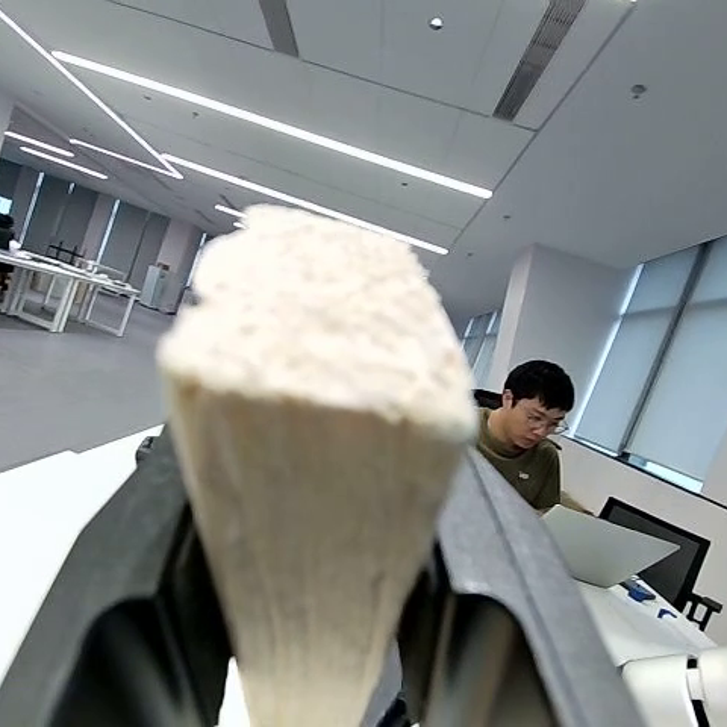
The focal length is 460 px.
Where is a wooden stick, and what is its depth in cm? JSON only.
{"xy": [318, 377], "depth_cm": 5.3}
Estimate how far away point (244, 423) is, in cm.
5.3
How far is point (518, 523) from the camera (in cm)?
6.8
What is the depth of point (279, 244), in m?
0.066
